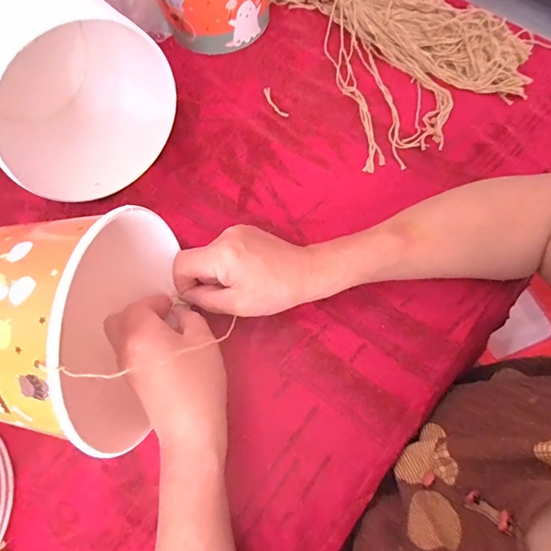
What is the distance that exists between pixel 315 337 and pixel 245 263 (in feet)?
0.33

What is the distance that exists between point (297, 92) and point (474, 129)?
0.648 feet

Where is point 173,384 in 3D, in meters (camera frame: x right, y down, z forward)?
(-0.069, 0.073, 0.255)

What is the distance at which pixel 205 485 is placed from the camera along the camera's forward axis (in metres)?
0.24

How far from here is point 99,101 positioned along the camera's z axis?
40.5 cm

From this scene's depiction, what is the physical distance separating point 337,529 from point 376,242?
8.72 inches

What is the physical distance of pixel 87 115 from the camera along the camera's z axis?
0.40m

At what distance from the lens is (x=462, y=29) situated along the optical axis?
0.41 metres

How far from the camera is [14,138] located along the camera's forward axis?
0.39m

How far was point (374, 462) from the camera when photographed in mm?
304

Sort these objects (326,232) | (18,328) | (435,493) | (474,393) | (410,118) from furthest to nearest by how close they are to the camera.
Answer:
(410,118) > (326,232) > (474,393) > (435,493) > (18,328)

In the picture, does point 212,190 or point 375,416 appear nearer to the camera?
point 375,416

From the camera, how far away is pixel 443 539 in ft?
0.76

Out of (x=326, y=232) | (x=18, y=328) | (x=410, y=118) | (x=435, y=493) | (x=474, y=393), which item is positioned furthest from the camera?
(x=410, y=118)

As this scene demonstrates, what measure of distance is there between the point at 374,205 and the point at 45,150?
1.124ft

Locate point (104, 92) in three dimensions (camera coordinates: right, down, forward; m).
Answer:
(-0.183, -0.195, 0.405)

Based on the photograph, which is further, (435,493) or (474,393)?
(474,393)

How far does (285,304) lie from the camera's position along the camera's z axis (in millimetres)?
305

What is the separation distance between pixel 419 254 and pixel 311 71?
10.67 inches

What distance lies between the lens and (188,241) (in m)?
0.36

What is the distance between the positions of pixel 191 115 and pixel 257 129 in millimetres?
76

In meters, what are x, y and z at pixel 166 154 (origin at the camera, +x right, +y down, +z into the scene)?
(-0.115, -0.127, 0.400)

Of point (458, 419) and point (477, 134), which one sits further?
point (477, 134)
